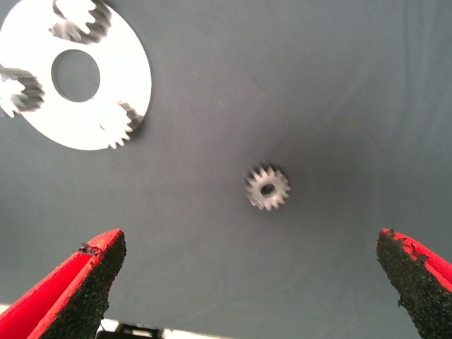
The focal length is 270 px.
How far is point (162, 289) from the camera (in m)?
0.319
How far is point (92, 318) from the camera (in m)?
0.074
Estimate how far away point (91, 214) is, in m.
0.294
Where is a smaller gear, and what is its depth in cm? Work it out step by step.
Location: (267, 187)
Edge pixels: (246, 193), (288, 183)
Size in the image = √((288 − 246)² + (193 − 183)²) = 43 px
Actual size ≈ 4.1 cm
Depth = focal length × actual size ÷ size in the image = 270 × 4.1 ÷ 43 = 25.7 cm
